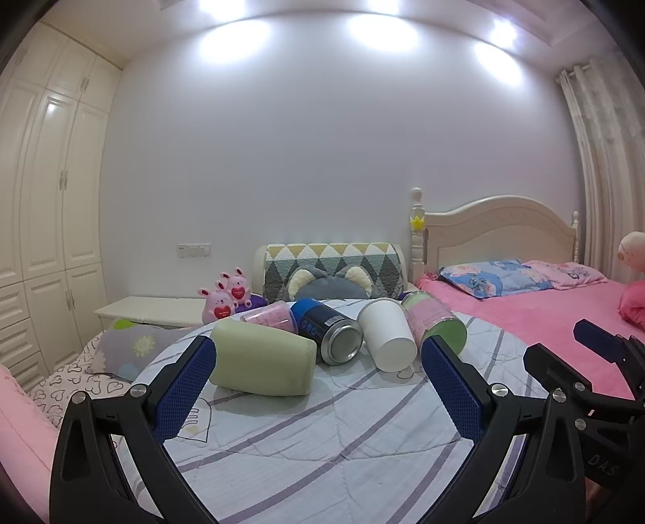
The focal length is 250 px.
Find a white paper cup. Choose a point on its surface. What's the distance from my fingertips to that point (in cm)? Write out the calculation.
Where the fingertips would meet: at (316, 330), depth: about 13.1 cm
White paper cup: at (390, 342), depth: about 26.4 cm
Forward = object depth - fingertip depth = 26.4 - 13.1 = 13.3 cm
Right of the fingertips: about 8.4 cm
Down from the fingertips: about 5.3 cm
Straight-line distance = sqrt(forward^2 + right^2 + down^2) = sqrt(13.3^2 + 8.4^2 + 5.3^2) = 16.6 cm
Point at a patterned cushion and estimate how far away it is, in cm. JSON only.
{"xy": [379, 259], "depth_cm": 118.4}
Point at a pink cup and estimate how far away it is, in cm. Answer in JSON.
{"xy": [276, 315], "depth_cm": 34.4}
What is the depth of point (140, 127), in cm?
124.9
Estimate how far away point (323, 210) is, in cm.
132.3
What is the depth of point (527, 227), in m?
1.268
